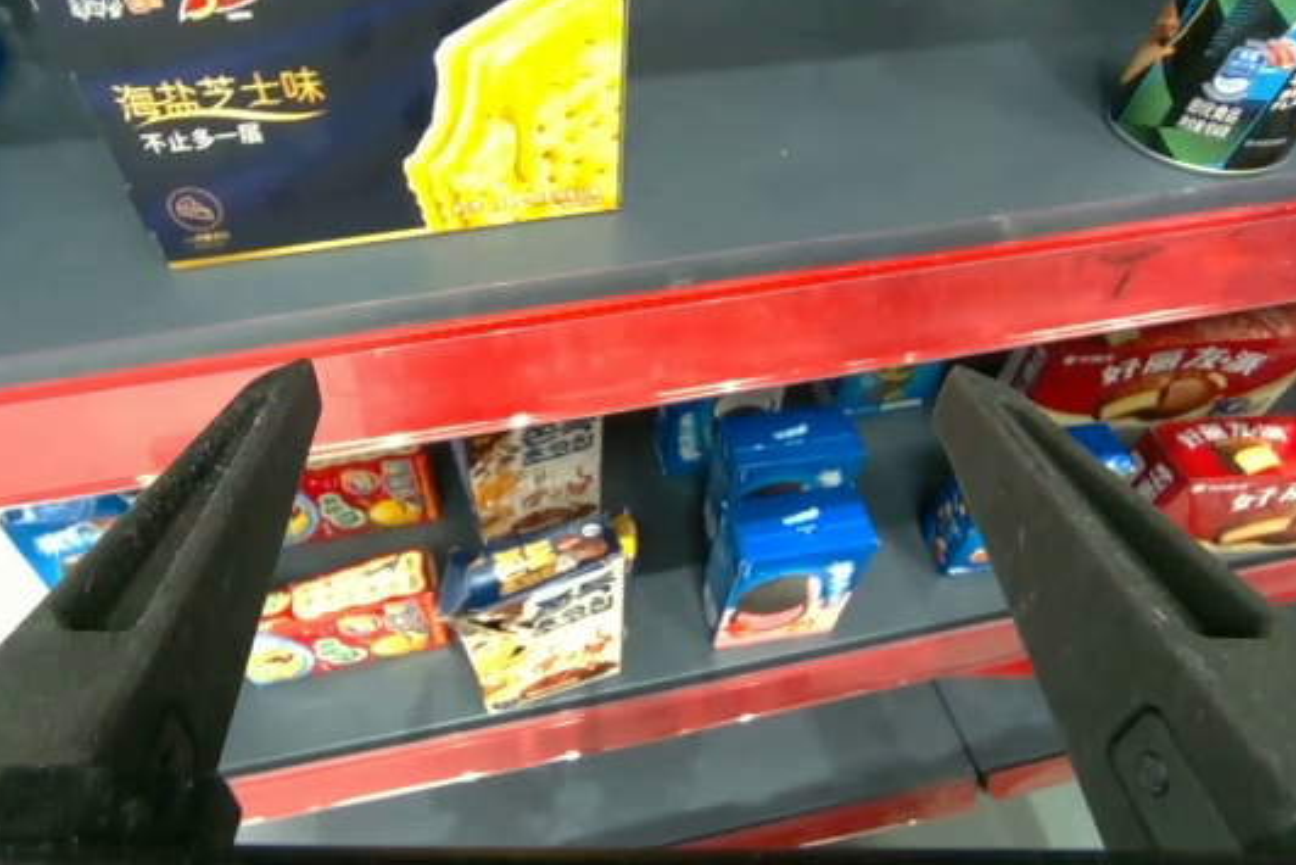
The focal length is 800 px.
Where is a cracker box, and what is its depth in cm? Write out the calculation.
Position in the image: (371, 123)
Edge pixels: (101, 127), (622, 127)
Span in pixels = 622 − 101 = 521 px
Real span ≈ 16.0 cm
Depth = focal length × real span ÷ span in pixels = 800 × 16.0 ÷ 521 = 24.6 cm
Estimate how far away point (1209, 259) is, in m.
0.287
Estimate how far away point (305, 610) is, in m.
0.543
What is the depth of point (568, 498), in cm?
62.7
